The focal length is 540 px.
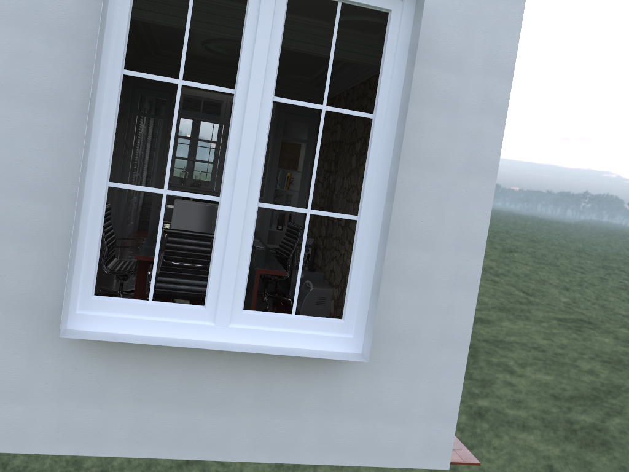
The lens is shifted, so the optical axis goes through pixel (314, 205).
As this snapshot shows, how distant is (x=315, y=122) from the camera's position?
27.8 ft

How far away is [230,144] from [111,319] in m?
1.04

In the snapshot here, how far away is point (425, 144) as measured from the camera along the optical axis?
3063 mm

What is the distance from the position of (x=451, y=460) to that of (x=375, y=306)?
4.16 feet

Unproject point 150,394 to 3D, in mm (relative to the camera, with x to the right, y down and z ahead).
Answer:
(-864, 992, 2860)

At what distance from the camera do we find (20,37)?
2615mm

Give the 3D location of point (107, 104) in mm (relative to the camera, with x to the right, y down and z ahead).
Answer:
(-991, -482, 2600)

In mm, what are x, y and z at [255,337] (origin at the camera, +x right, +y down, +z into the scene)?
(-303, 679, 2811)

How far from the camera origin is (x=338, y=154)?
6912 mm

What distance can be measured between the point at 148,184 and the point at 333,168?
5990 millimetres

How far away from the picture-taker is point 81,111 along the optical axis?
106 inches

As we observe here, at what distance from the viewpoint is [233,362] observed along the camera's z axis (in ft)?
9.63

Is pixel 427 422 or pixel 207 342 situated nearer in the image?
pixel 207 342

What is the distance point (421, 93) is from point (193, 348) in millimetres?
1866

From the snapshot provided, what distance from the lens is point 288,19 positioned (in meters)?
4.93

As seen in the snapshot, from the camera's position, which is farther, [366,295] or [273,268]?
[273,268]

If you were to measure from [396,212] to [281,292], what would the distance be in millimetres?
4621

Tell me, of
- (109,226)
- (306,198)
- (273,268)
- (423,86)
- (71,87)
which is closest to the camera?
(71,87)

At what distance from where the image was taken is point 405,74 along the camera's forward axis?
286cm

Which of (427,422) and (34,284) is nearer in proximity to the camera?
(34,284)

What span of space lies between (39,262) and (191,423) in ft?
3.78

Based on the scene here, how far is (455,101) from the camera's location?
308 centimetres

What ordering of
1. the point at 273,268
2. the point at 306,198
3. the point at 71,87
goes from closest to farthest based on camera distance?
1. the point at 71,87
2. the point at 273,268
3. the point at 306,198
